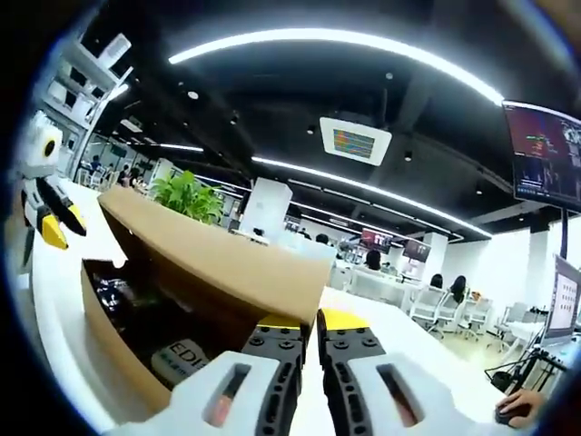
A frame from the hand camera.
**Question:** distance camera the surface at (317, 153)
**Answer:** 3.39 meters

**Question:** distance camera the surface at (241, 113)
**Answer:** 2.73 meters

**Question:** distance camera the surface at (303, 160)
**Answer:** 3.77 meters

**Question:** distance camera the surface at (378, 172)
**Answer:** 3.28 meters

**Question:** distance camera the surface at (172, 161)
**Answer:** 4.45 meters

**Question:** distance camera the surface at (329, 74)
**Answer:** 1.64 meters

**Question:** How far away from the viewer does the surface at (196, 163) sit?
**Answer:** 4.47 meters

